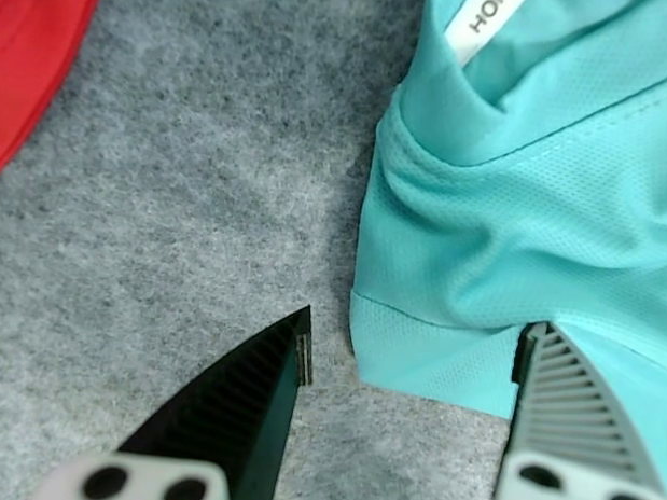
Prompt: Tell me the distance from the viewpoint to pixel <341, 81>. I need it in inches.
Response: approx. 4.6 inches

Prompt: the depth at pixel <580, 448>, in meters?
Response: approx. 0.080 meters

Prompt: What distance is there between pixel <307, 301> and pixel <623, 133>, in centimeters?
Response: approx. 9.1 centimeters

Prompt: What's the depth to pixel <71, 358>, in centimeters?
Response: approx. 15.7 centimeters

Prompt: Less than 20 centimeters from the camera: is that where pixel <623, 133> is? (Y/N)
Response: Y

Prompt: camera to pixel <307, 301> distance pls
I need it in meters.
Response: approx. 0.146 meters

